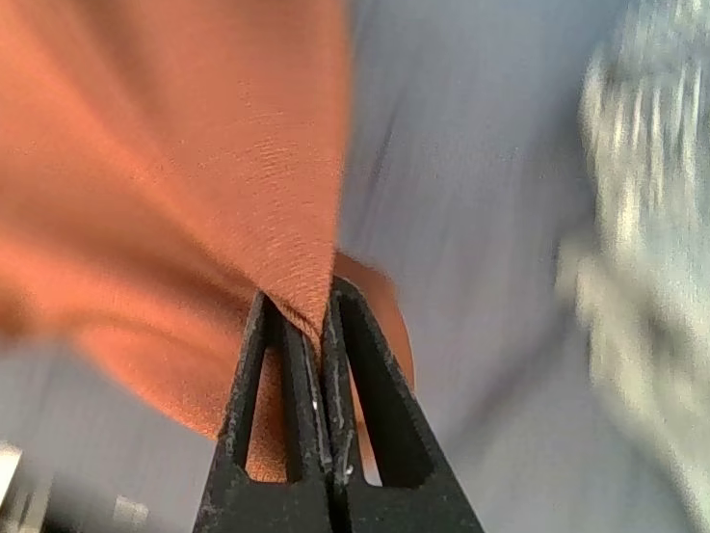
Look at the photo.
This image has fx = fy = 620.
what is distance between the spot at pixel (533, 523) and the spot at pixel (416, 159)
Measure in mm. Number only. 210
what is distance between the spot at pixel (452, 125) and the spot at pixel (709, 266)
Measure in mm. Number only. 131
what is distance between the spot at pixel (112, 6) and the spot at pixel (560, 371)
Measure in mm. Number only. 282
whats closer to the camera the spot at pixel (112, 6) or the spot at pixel (416, 159) spot at pixel (112, 6)
Looking at this photo, what's the depth of the spot at pixel (709, 266)? Measure in mm. Number only. 272
For this image, determine the depth of the spot at pixel (560, 371). Measure in mm. Number only. 346
